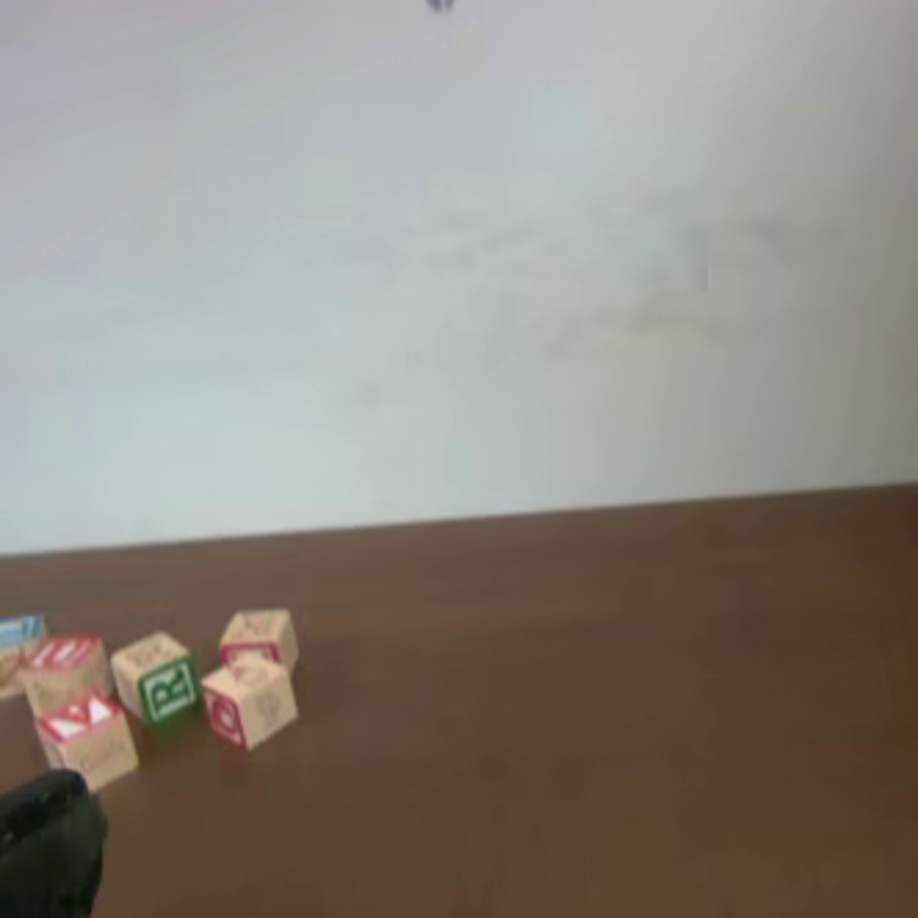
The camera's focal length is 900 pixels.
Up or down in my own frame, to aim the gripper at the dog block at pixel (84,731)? You'd move down.
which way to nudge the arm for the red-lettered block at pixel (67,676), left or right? Left, I think.
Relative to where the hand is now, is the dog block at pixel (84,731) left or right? The dog block at pixel (84,731)? left.
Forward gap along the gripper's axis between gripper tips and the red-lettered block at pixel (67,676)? Close to 29.4 cm.
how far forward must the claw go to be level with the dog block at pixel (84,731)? Roughly 24.5 cm ahead of the tips.
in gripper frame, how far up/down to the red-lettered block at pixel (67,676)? You'd move 19.8 cm down.
